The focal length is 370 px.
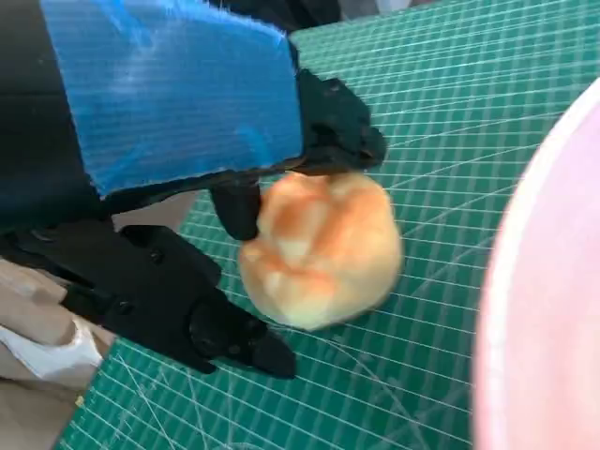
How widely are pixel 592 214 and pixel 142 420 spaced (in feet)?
0.693

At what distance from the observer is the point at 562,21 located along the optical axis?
21.1cm

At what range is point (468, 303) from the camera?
153 millimetres

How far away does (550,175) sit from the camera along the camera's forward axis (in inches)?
2.54

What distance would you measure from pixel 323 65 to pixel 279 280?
8.31 inches

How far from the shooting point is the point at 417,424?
5.46 inches

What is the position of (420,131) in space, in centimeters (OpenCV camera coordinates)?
(7.1, -5.6, 21.4)

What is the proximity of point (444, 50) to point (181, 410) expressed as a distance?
268 millimetres

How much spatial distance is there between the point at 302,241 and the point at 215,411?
0.098 meters

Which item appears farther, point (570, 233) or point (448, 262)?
point (448, 262)

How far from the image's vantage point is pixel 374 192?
0.497 feet

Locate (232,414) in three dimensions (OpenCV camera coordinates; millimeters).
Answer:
(-31, 88, 172)

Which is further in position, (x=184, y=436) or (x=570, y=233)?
(x=184, y=436)

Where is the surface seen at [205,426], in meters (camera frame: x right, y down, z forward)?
(-0.045, 0.095, 0.175)

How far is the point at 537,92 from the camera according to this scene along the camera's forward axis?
193mm

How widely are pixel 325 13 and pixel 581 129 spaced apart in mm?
1132

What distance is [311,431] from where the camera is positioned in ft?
0.503

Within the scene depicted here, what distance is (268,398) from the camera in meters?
0.169

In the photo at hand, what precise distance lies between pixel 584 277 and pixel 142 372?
0.211 m

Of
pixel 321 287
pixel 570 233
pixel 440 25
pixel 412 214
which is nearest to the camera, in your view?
pixel 570 233

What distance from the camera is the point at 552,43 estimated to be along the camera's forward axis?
0.206 meters

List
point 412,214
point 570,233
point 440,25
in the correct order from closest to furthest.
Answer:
point 570,233
point 412,214
point 440,25

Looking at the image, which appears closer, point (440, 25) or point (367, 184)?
point (367, 184)
